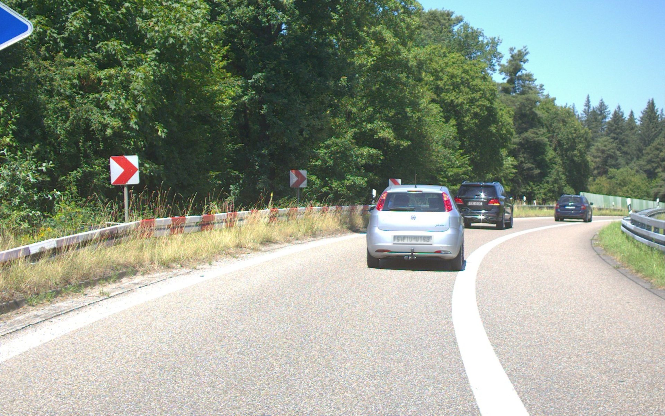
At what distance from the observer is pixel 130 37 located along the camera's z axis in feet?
84.0

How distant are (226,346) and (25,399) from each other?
278cm

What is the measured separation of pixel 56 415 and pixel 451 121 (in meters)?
64.5

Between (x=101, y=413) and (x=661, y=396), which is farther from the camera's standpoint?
(x=661, y=396)

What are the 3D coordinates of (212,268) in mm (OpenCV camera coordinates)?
(-1820, 996, 18278)

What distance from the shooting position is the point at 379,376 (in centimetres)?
903

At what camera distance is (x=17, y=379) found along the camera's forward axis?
8377mm

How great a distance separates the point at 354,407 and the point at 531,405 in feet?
4.07

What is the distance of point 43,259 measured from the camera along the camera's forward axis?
14339 millimetres

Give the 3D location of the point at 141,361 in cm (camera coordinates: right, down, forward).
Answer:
(-150, 124, 942)

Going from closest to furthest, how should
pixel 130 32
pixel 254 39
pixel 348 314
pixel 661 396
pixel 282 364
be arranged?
pixel 661 396 < pixel 282 364 < pixel 348 314 < pixel 130 32 < pixel 254 39

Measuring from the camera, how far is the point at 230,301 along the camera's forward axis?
13816mm

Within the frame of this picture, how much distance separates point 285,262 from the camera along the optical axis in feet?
66.6

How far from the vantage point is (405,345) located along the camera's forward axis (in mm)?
10765

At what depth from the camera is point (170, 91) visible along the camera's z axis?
88.5ft

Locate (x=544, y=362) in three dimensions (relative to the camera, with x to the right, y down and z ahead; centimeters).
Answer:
(181, 133, 1005)

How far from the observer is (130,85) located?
977 inches

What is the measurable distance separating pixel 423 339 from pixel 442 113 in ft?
201

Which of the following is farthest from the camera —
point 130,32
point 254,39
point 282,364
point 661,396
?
point 254,39

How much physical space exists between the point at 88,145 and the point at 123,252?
25.7 feet

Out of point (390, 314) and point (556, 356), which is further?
point (390, 314)

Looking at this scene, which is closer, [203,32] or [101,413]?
[101,413]

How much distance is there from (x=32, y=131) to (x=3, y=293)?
11.4m
